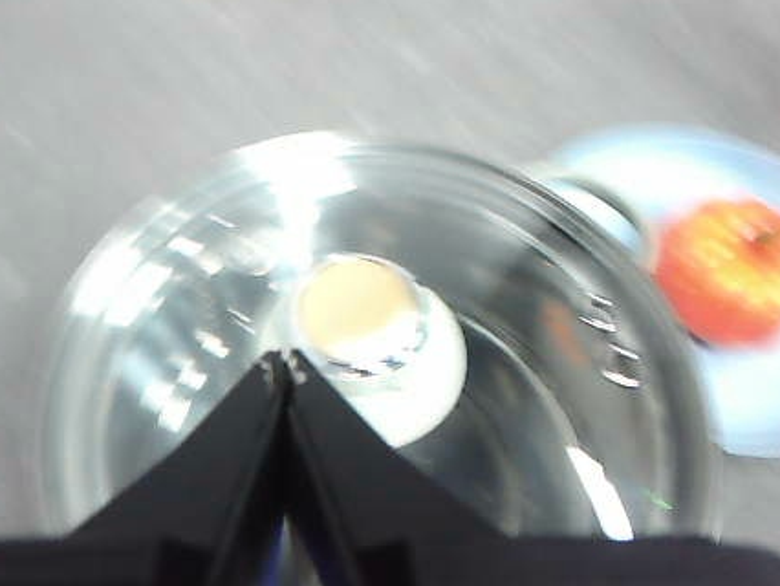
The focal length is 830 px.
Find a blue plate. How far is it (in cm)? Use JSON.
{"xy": [779, 392], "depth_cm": 42.8}
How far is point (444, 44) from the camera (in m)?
0.61
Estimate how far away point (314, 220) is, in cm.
37.6
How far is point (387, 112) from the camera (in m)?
0.57
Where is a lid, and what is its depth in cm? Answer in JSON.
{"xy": [568, 433], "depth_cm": 35.1}
